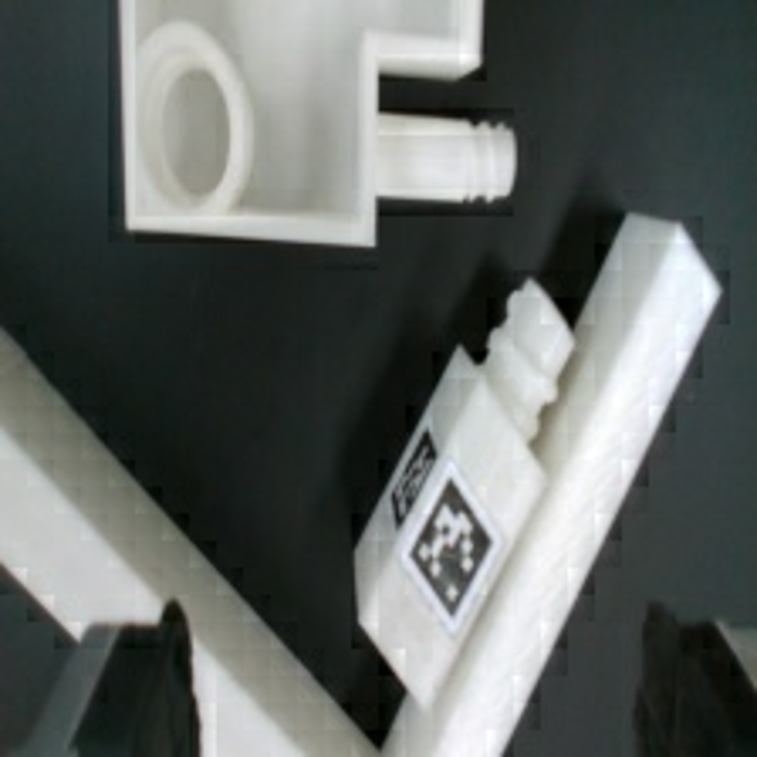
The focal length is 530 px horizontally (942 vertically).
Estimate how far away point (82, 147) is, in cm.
17.7
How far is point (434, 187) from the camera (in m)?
0.173
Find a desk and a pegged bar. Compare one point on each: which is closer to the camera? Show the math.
Desk: pixel (643, 136), depth: about 19.7 cm
Pegged bar: pixel (508, 441), depth: about 17.2 cm
Depths: 17.2 < 19.7
Answer: pegged bar
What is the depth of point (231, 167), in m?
0.156
